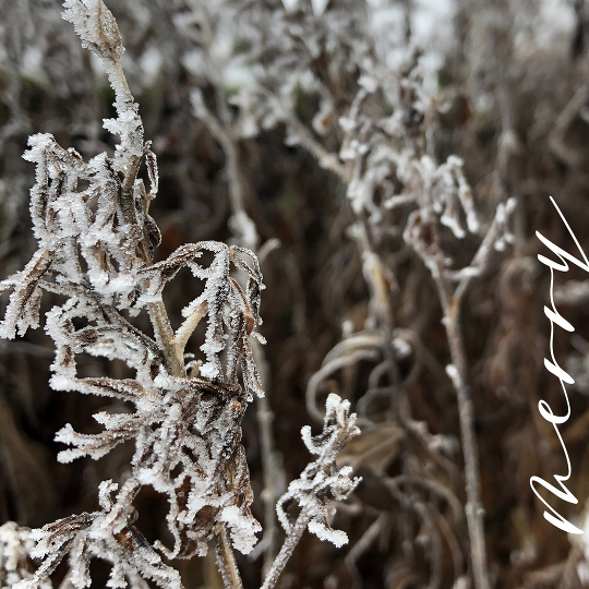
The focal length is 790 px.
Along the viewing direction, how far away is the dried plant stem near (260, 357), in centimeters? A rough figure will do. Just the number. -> 31
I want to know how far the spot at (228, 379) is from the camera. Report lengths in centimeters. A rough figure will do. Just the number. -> 18
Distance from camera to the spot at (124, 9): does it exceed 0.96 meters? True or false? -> false
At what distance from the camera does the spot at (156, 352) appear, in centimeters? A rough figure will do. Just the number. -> 18
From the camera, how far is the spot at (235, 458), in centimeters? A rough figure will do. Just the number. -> 19
